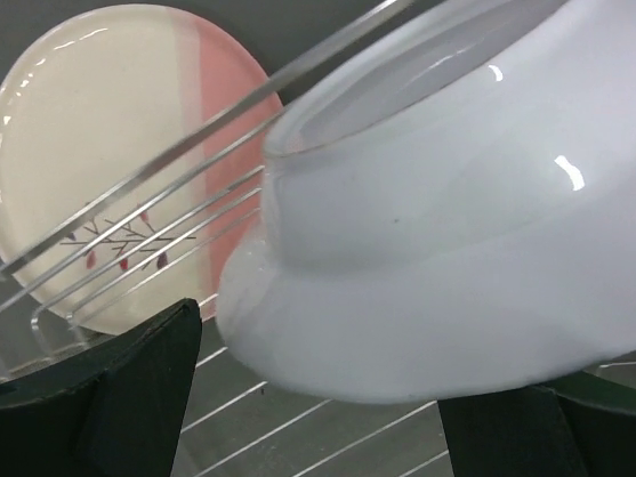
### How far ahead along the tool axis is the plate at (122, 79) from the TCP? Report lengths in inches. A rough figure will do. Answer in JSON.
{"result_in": 7}

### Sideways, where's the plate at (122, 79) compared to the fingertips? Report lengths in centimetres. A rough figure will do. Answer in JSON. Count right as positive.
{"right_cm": -12}

